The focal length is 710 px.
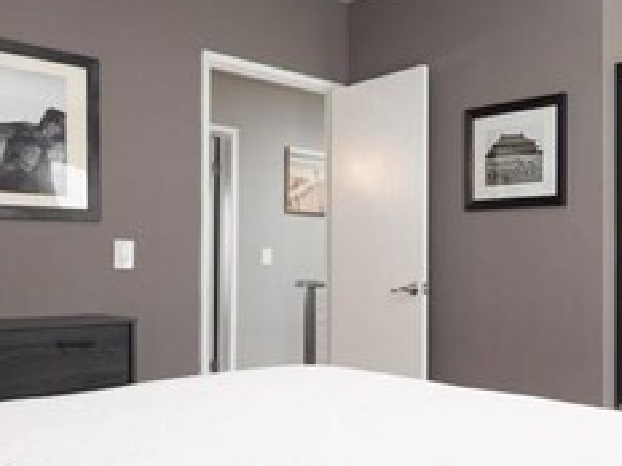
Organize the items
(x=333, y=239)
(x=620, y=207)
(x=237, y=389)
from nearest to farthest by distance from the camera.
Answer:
(x=237, y=389) < (x=620, y=207) < (x=333, y=239)

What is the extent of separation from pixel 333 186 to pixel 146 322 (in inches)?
49.8

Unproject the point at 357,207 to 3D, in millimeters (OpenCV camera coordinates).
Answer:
(284, -132, 3886)

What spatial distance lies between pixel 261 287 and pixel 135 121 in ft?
7.59

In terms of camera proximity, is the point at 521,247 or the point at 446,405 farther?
the point at 521,247

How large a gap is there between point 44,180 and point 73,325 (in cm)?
65

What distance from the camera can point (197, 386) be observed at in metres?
1.73

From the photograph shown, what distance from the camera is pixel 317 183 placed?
18.7 feet

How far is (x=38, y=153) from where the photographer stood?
3.11 metres

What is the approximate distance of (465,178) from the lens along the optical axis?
11.2 ft

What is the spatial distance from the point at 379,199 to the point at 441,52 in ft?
2.66

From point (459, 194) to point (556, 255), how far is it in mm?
636

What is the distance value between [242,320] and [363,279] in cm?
168

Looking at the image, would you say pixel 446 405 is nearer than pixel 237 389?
Yes

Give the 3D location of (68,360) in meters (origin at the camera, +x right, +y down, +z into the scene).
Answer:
(-0.80, 0.45, 2.74)

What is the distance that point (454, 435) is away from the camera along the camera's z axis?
45.6 inches

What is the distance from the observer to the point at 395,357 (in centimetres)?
356

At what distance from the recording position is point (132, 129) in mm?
3327

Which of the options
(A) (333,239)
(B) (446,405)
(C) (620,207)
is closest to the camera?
(B) (446,405)

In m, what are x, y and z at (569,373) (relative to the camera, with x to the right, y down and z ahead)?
(1.13, 0.62, 2.90)

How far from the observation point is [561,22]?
9.88 feet

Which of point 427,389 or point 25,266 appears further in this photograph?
point 25,266

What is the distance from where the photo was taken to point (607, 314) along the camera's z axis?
2800 millimetres
